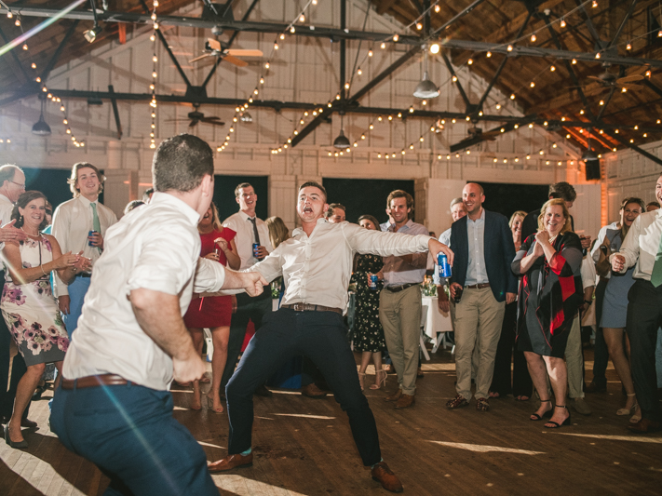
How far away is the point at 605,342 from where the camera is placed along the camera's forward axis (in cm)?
443

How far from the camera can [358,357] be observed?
6.49m

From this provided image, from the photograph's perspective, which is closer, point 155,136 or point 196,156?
point 196,156

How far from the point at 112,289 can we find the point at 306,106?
10806mm

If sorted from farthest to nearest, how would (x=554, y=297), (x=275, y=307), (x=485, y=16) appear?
(x=485, y=16)
(x=275, y=307)
(x=554, y=297)

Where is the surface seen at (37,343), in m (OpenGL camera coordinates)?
(-1.71, -0.56, -3.13)

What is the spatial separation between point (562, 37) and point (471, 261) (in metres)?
8.98

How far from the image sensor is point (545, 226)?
3847 mm

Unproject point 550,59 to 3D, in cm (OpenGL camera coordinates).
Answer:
(451, 388, -1122)

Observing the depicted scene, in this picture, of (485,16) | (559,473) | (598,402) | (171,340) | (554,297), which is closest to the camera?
(171,340)

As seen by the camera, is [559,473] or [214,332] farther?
[214,332]

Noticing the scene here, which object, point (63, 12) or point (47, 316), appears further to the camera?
point (63, 12)

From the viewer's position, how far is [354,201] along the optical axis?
546 inches

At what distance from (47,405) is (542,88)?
1234 cm

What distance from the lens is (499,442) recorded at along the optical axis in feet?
11.0

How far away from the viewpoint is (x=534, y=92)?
43.3ft

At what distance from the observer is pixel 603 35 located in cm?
1083

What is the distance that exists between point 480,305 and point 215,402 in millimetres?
2113

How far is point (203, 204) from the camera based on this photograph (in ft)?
5.13

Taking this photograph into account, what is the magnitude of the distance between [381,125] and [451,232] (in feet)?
31.6

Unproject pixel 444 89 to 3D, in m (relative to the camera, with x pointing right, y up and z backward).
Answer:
(2.88, 4.02, -13.80)

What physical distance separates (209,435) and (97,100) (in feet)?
34.4

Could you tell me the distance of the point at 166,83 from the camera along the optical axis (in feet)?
40.8
